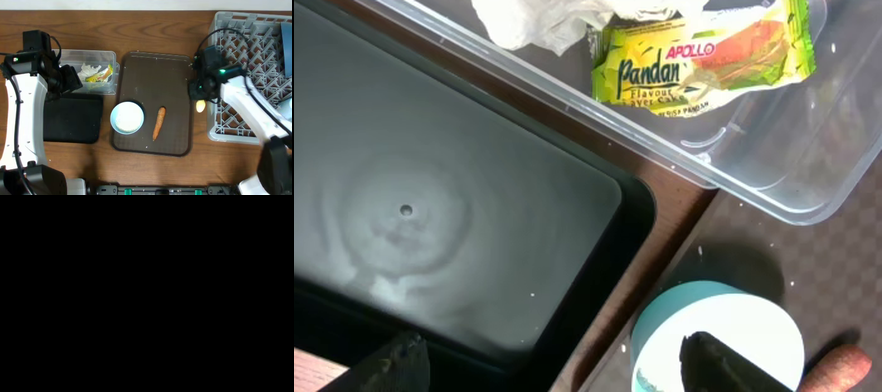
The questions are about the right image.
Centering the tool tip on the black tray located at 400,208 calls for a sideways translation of 3.9 inches to the left.
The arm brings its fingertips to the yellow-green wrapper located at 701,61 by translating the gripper 3.6 inches to the right, 1.7 inches up and 7.6 inches forward.
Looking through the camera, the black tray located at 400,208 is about 10.5 inches away.
